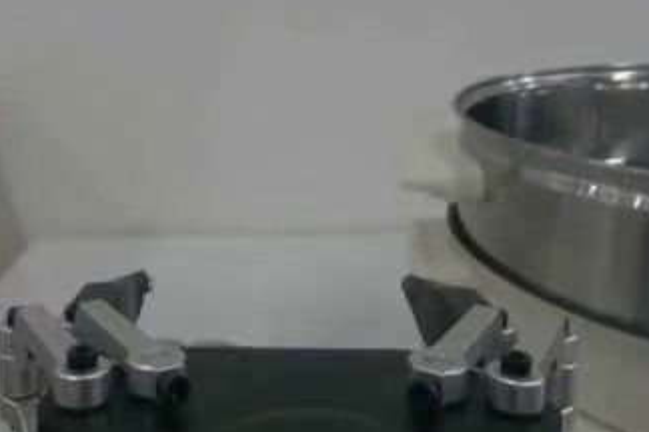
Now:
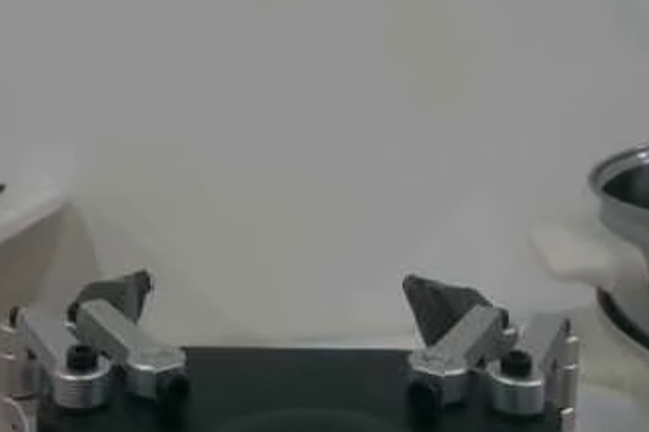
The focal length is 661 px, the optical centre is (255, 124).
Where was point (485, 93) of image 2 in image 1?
[396, 8]
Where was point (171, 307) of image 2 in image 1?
[63, 188]
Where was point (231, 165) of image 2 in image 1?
[137, 55]
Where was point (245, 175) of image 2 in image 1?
[150, 66]
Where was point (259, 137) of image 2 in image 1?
[167, 29]
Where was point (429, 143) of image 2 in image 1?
[336, 52]
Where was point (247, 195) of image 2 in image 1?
[151, 87]
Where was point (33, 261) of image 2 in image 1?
out of view
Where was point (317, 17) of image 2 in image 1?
out of view
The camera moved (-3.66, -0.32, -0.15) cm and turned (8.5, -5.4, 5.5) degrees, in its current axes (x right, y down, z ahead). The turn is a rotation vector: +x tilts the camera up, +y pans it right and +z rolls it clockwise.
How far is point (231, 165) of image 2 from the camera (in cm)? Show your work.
Same point in image 1: (137, 55)
Lens distortion: small
Corrected for the turn = (137, 55) rotated by (-8.5, 5.4, -5.5) degrees = (199, 162)
Parallax in x = 199 - 231 = -32 px
Pixels from centre = 199 - 255 = -56 px
Depth = (focal length * move right - pixels from centre * move ahead) / parallax = (661 * (-3.66) - (-56) * (-0.15)) / (-32) = (-2419.26 - 8.4) / (-32) = -2427.66 / (-32) = 75.9 cm
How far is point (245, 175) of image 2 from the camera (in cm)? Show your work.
Same point in image 1: (150, 66)
Lens distortion: small
Corrected for the turn = (150, 66) rotated by (-8.5, 5.4, -5.5) degrees = (213, 172)
Parallax in x = 213 - 245 = -32 px
Pixels from centre = 213 - 255 = -42 px
Depth = (focal length * move right - pixels from centre * move ahead) / parallax = (661 * (-3.66) - (-42) * (-0.15)) / (-32) = (-2419.26 - 6.3) / (-32) = -2425.56 / (-32) = 75.8 cm
